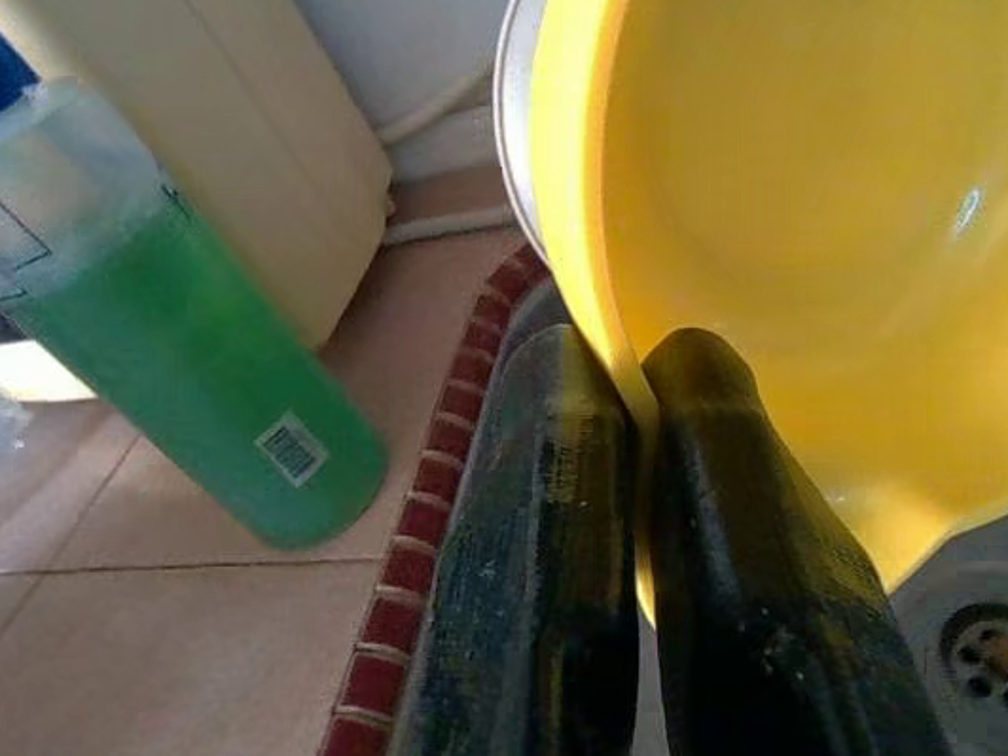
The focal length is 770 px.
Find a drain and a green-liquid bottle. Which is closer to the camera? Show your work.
Drain: at (999, 662), depth ≈ 32.4 cm
Green-liquid bottle: at (165, 338), depth ≈ 22.7 cm
Comparison: 22.7 < 32.4
Closer: green-liquid bottle
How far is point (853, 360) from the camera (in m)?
0.14
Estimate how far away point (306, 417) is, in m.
0.27
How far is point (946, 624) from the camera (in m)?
0.34
